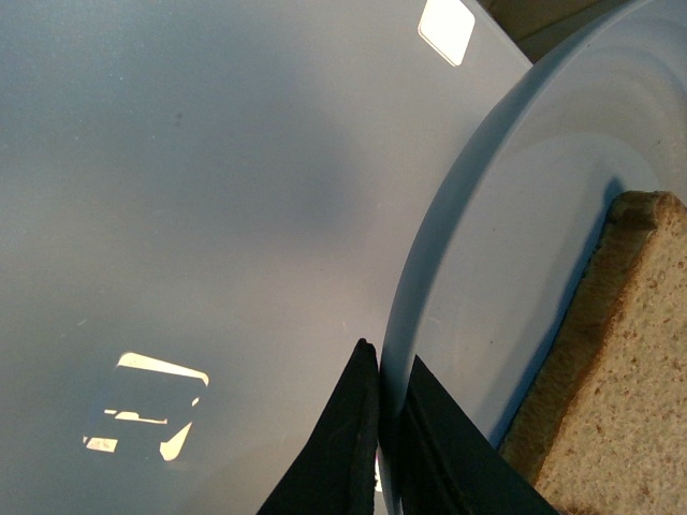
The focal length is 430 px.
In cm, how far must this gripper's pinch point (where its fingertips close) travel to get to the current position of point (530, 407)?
6.3

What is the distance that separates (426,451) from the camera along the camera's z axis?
7.4cm

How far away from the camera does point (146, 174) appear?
323mm

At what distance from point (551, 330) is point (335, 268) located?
0.29 metres

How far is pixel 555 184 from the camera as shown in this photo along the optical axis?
125mm

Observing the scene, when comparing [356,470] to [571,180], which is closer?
[356,470]

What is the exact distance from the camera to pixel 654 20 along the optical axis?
116 millimetres

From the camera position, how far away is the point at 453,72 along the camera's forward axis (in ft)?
1.61

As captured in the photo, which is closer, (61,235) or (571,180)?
(571,180)

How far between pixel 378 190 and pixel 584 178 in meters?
0.32

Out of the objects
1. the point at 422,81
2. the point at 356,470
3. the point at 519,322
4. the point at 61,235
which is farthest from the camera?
the point at 422,81

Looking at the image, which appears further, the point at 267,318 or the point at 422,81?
the point at 422,81

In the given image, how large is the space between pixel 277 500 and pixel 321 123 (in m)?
0.39

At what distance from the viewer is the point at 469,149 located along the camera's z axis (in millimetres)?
86

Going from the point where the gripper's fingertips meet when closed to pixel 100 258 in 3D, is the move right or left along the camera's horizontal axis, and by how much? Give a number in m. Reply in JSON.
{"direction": "left", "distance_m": 0.184}

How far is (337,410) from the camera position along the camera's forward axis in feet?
0.24

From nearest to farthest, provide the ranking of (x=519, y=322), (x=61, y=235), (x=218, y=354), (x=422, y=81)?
1. (x=519, y=322)
2. (x=61, y=235)
3. (x=218, y=354)
4. (x=422, y=81)

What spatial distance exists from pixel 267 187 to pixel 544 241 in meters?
0.29

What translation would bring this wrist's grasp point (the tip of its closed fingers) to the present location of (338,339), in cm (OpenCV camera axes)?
(-1.3, 5.3, 31.8)

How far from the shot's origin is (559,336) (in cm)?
13.6

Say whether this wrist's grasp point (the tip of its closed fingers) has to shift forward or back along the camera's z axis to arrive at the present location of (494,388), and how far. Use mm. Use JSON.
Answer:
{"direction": "forward", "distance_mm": 26}

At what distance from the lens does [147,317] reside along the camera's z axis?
325mm

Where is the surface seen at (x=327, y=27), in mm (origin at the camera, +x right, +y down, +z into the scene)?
(-15, -228, 411)

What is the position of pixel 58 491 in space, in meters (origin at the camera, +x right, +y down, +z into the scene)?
(-0.198, 0.159, 0.296)

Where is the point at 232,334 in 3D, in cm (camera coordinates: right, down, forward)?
(-9.3, 6.0, 36.2)

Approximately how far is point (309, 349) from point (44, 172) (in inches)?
9.86

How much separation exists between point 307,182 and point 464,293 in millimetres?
303
